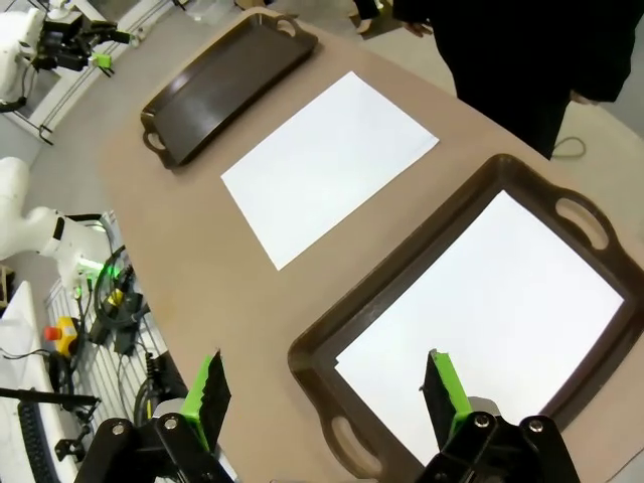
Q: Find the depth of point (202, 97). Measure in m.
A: approximately 0.72 m
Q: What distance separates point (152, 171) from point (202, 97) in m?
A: approximately 0.20 m
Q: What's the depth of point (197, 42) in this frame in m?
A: approximately 2.62 m
